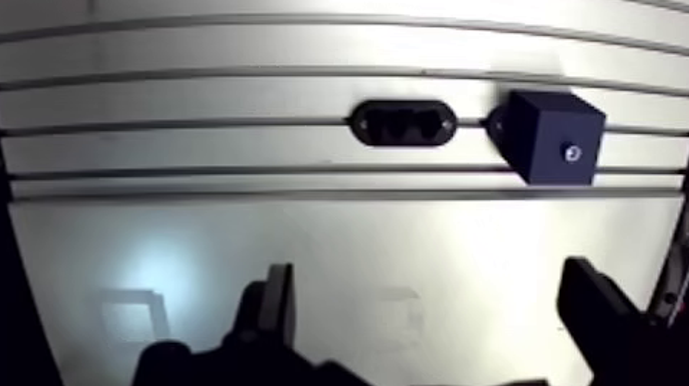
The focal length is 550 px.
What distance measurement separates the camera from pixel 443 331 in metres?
0.649

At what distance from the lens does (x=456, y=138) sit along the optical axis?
554 millimetres

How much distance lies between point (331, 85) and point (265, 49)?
7.1cm

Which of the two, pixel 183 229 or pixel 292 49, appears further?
pixel 183 229

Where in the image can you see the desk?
[299,251]

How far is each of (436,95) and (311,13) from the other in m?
0.145

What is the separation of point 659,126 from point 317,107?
399mm

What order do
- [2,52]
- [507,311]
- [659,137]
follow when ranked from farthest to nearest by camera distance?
[507,311]
[659,137]
[2,52]

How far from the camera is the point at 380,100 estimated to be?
52.6cm

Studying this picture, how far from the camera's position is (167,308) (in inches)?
23.17

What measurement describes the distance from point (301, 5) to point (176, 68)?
0.427 ft

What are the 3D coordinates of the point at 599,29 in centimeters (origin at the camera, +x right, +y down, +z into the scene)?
(26.6, -17.2, 51.5)

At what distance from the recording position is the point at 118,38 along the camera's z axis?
1.543 feet

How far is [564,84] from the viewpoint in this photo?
542mm

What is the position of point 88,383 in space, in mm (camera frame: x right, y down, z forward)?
(-330, 244, 626)

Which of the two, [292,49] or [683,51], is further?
[683,51]

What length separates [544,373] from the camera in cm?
70.2

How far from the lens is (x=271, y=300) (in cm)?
14.0
